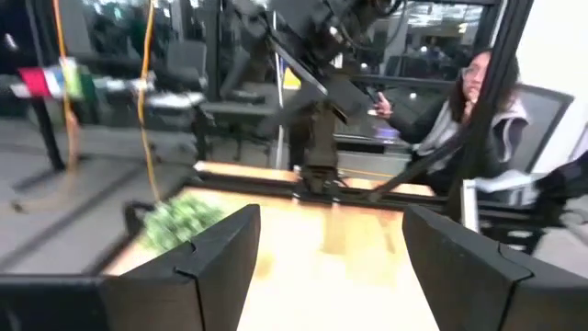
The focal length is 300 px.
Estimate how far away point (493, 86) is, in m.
0.632
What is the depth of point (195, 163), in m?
3.444
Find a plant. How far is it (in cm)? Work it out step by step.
Location: (180, 217)
Edges: (143, 238), (205, 203)
Apparent size = sqrt((205 - 143)^2 + (238 - 203)^2) = 71 px
Physical size ≈ 11.5 cm
Distance = focal length * physical size / apparent size = 300 * 11.5 / 71 = 48.6 cm
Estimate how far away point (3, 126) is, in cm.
403.7
